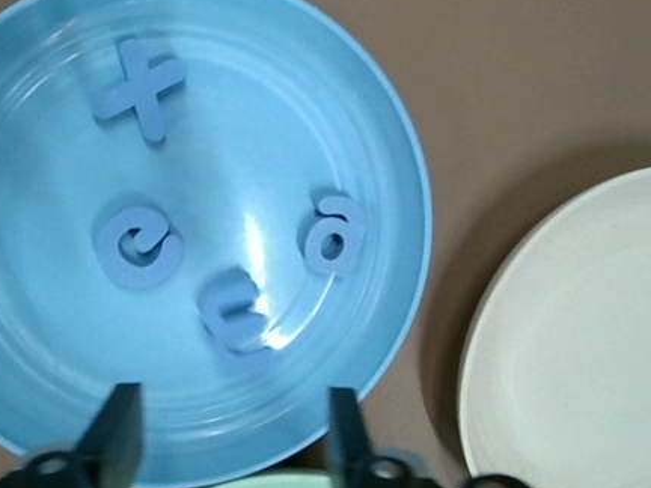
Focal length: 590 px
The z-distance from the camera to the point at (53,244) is 21 centimeters.
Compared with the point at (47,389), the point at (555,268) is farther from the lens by 6 centimeters.
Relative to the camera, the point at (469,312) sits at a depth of 28 centimeters.
